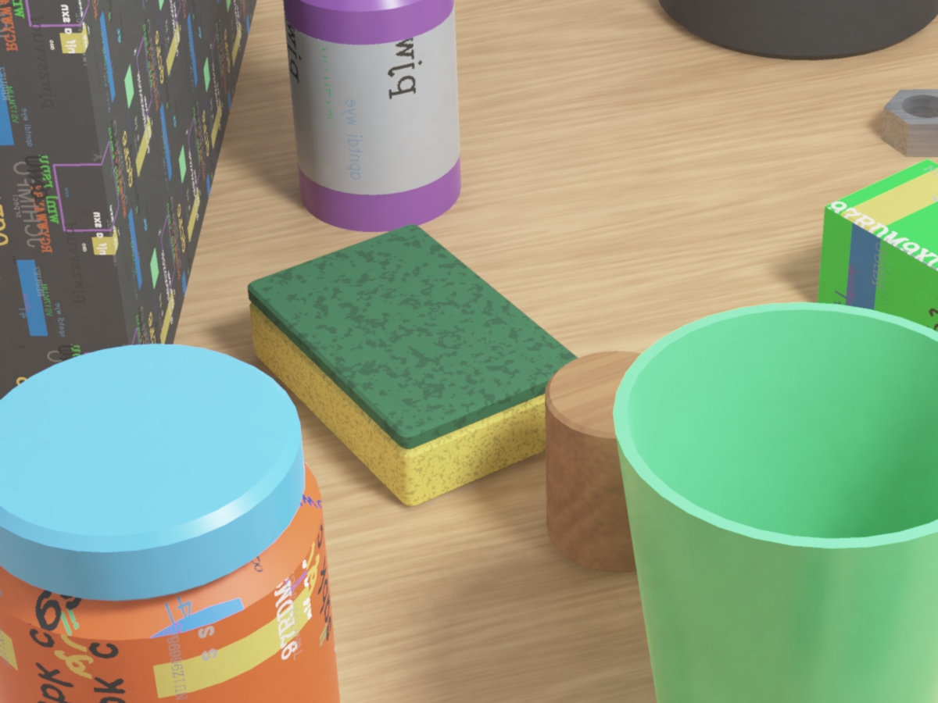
<question>Determine whether the point at (887, 146) or the sponge @ (409, 360) is closer to the camera.</question>
<answer>Of the point at (887, 146) and the sponge @ (409, 360), the shallower in depth is the sponge @ (409, 360).</answer>
<question>Which one's further back, the point at (781, 390) or the point at (345, 531)?</question>
<answer>Seen from the camera, of the point at (781, 390) and the point at (345, 531) the further one is the point at (345, 531).</answer>
<question>Compute the depth difference, the point at (337, 94) minus the point at (738, 329).</question>
<answer>The point at (337, 94) sits deeper in the scene than the point at (738, 329), by 19.9 cm.</answer>
<question>Verify: the point at (634, 417) has smaller depth from the camera than the point at (16, 108).</question>
<answer>Yes</answer>
